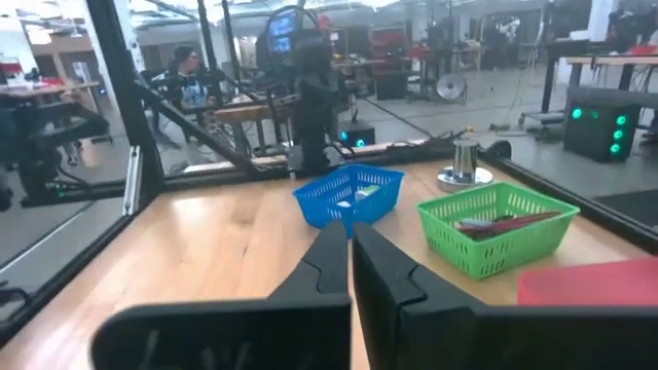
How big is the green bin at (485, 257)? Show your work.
True size ~ 16.7 cm
Opposite edges: (431, 246), (573, 206)
Size in the image = sqrt((573 - 431)**2 + (246 - 206)**2) = 148 px
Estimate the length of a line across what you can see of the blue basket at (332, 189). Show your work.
True size ~ 17.4 cm
Opposite edges: (306, 221), (402, 174)
Size in the image = sqrt((402 - 306)**2 + (221 - 174)**2) = 107 px
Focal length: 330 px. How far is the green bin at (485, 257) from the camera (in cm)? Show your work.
Depth = focal length * true size / size in the image = 330 * 16.7 / 148 = 37.2 cm
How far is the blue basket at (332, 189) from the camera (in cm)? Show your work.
Depth = focal length * true size / size in the image = 330 * 17.4 / 107 = 53.7 cm
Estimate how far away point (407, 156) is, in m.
0.76
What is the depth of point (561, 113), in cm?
369.7
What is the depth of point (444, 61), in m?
4.10
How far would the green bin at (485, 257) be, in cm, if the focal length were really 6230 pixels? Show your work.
Depth = focal length * true size / size in the image = 6230 * 16.7 / 148 = 703.0 cm
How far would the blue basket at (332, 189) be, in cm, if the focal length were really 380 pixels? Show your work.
Depth = focal length * true size / size in the image = 380 * 17.4 / 107 = 61.8 cm
